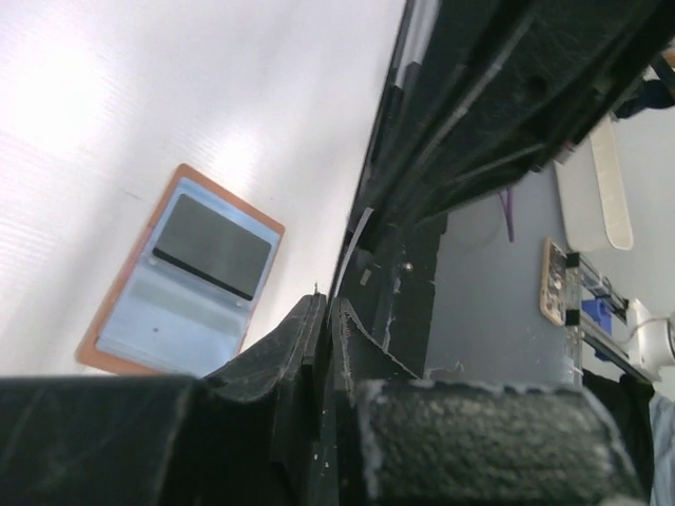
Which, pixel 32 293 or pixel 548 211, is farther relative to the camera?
pixel 548 211

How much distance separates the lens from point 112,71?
11.75 inches

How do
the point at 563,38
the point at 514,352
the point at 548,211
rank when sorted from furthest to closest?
1. the point at 548,211
2. the point at 514,352
3. the point at 563,38

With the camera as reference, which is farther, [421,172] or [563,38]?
[421,172]

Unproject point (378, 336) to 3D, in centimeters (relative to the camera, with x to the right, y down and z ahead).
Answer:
(3.8, 8.3, 43.1)

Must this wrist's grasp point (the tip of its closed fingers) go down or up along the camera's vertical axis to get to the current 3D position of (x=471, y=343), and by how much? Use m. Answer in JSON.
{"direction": "down", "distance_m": 0.097}

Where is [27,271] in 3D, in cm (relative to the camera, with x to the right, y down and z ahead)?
(-19.1, 0.9, 24.8)

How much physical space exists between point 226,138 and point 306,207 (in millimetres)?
96

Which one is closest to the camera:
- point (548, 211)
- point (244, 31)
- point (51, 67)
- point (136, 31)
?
point (51, 67)

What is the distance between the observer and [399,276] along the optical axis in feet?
1.530

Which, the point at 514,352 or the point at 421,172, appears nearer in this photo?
the point at 421,172

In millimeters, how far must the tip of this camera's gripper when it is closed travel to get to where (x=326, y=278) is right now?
251

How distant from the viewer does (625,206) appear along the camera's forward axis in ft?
2.700

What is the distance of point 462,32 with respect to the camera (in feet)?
0.417

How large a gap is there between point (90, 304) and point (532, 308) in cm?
62.4

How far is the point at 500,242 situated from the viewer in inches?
25.02

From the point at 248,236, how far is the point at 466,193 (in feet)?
0.705

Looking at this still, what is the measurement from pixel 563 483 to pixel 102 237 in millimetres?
307

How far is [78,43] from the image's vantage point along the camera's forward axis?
0.287 m

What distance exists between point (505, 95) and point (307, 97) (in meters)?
0.326

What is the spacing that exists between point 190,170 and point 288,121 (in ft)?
0.389

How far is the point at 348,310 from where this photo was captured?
0.124 meters

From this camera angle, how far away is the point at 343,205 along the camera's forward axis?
16.97 inches

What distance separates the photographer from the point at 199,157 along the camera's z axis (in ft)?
1.093

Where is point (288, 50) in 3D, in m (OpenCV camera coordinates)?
(-0.054, -0.209, 0.414)

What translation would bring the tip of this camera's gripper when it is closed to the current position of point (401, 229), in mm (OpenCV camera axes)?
(28, -27, 16)

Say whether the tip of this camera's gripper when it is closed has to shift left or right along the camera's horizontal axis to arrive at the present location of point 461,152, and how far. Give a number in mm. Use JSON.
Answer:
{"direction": "right", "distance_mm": 45}
